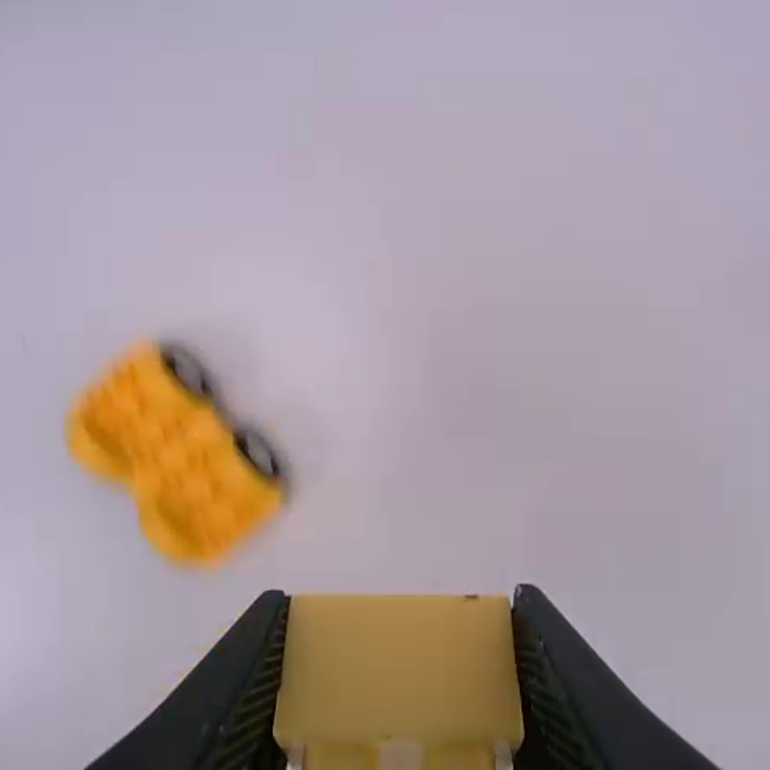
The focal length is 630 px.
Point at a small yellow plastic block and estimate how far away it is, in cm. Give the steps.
Location: (143, 432)
Opposite edges: (100, 382), (239, 536)
Size in pixels = √((239 − 100)² + (536 − 382)²) = 207 px
Real size ≈ 9.4 cm
Distance from the camera = focal length × real size ÷ size in pixels = 630 × 9.4 ÷ 207 = 28.6 cm
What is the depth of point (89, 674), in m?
0.305
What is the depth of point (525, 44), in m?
0.280
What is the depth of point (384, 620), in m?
0.088
